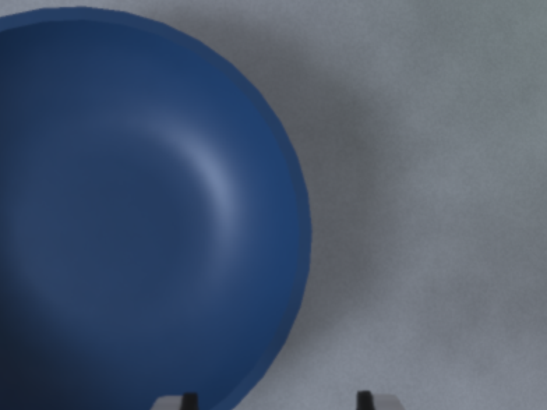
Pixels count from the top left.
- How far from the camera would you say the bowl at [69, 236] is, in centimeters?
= 14.8
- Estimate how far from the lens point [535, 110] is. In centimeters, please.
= 17.2
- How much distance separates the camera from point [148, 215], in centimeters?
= 15.1
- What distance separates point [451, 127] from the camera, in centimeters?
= 16.8
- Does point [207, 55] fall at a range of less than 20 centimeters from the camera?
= yes
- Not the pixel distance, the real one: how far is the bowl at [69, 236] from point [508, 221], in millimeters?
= 120
